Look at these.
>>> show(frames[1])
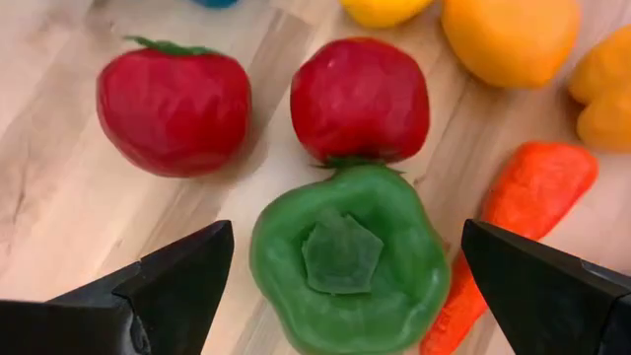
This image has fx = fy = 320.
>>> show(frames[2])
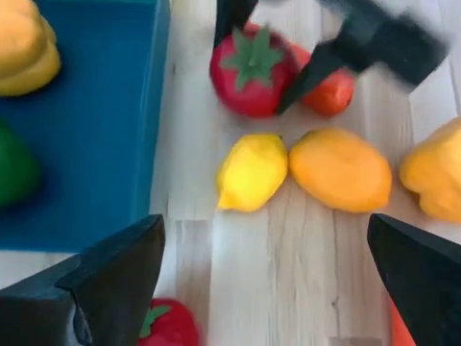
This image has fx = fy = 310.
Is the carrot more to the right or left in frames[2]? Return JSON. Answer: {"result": "right"}
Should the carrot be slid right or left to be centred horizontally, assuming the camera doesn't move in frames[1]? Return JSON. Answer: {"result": "left"}
